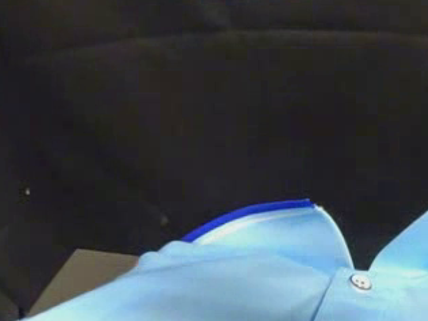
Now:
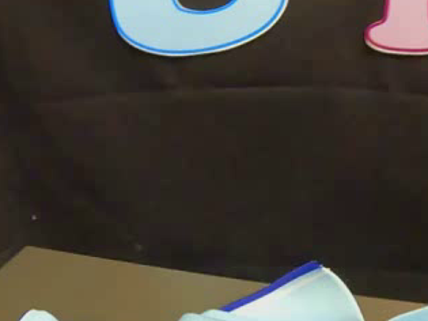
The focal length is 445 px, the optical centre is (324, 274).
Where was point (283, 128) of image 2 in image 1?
[358, 80]
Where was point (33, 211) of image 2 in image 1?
[25, 185]
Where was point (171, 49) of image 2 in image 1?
out of view
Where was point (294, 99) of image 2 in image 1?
[374, 47]
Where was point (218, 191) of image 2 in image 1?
[270, 152]
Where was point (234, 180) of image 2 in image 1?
[292, 139]
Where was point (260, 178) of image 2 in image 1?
[324, 138]
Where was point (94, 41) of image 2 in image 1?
out of view
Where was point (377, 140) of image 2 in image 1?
out of view
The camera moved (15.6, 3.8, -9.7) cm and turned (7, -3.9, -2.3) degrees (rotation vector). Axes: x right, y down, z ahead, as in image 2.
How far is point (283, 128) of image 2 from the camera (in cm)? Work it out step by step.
In image 1: (358, 80)
Lens distortion: too large to triangulate
Estimated depth ≈ 65.7 cm
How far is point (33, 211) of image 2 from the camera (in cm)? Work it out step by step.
In image 1: (25, 185)
Lens distortion: too large to triangulate
Estimated depth ≈ 83.8 cm
